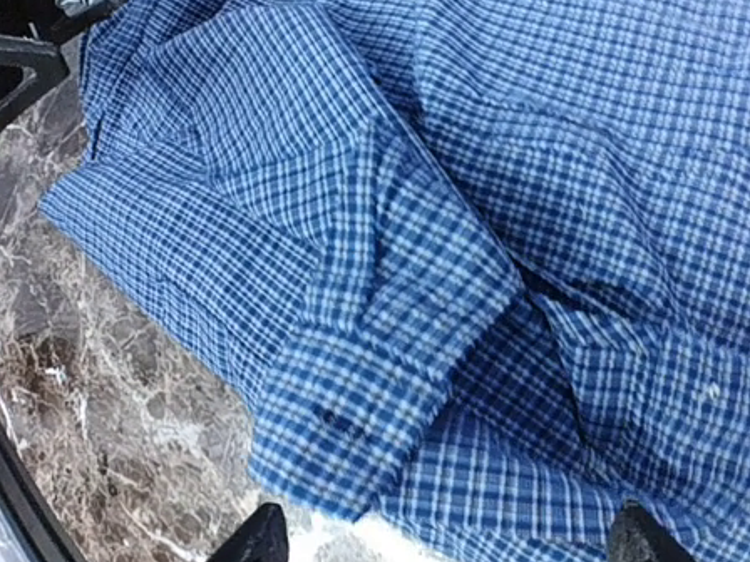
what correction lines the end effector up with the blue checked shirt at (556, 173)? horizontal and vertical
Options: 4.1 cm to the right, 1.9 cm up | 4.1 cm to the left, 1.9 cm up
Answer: 4.1 cm to the right, 1.9 cm up
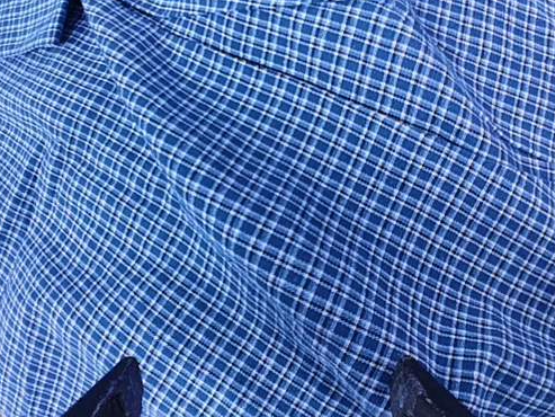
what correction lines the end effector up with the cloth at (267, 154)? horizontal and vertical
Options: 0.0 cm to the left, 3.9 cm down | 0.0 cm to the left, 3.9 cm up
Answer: 0.0 cm to the left, 3.9 cm up
